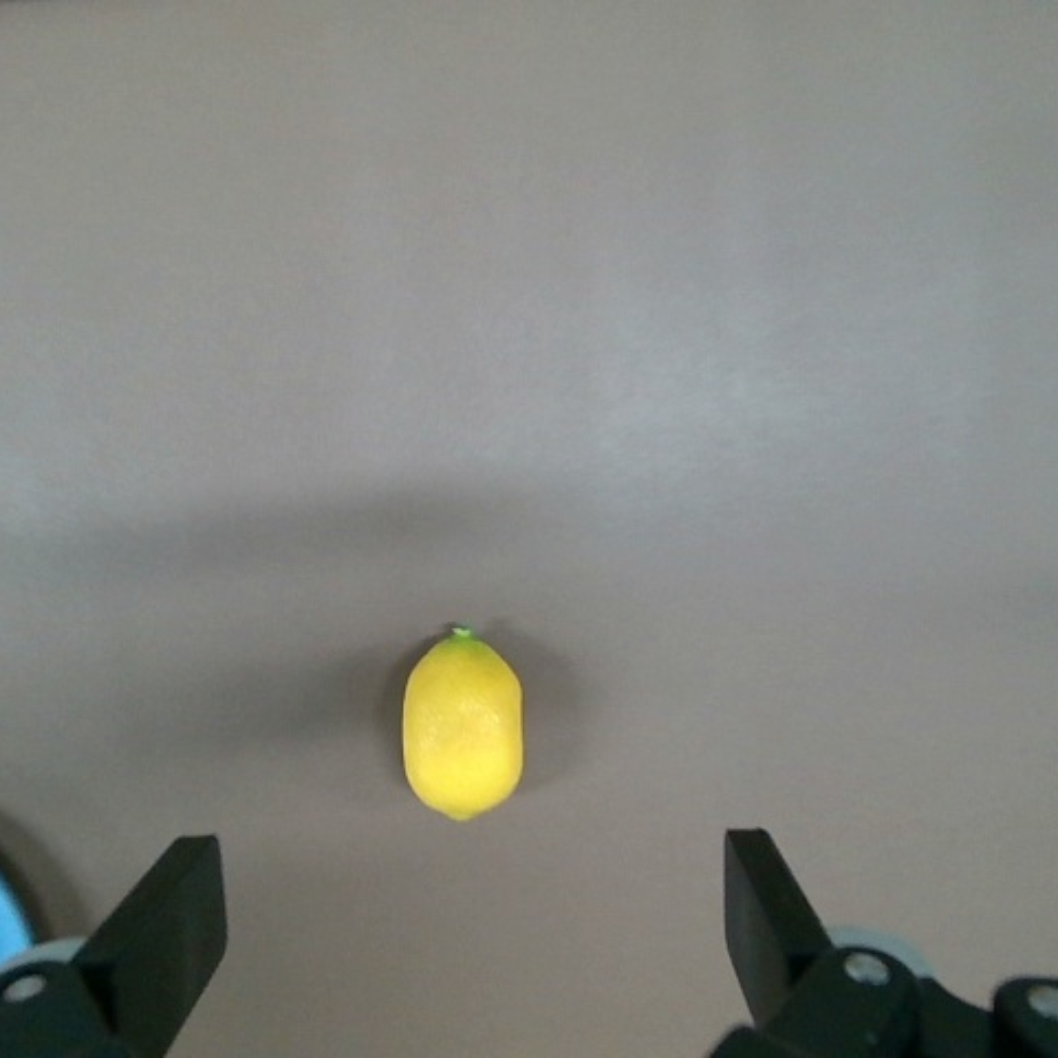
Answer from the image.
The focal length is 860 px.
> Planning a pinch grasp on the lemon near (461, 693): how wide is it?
5.5 cm.
